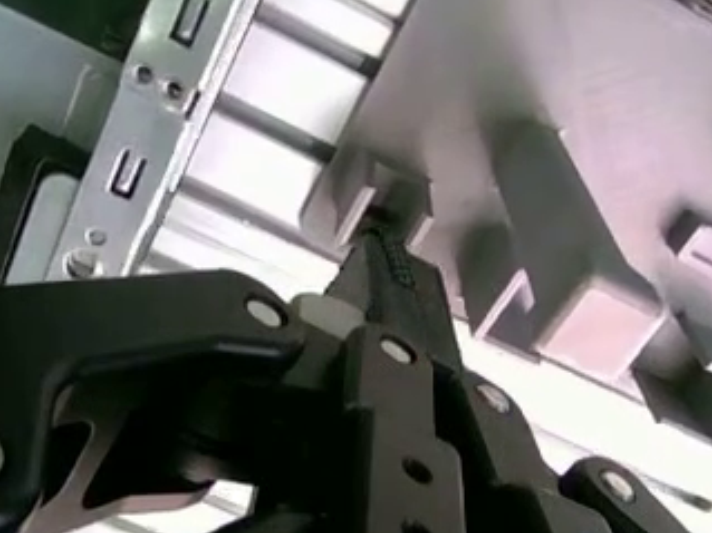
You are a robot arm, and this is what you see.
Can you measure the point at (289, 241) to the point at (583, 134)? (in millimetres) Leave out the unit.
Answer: 130
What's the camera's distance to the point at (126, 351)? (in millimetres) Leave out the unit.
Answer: 97
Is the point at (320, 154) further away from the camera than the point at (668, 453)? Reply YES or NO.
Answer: NO
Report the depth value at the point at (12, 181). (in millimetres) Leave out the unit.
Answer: 201
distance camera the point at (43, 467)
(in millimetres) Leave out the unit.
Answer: 78
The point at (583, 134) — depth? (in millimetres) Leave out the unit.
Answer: 362
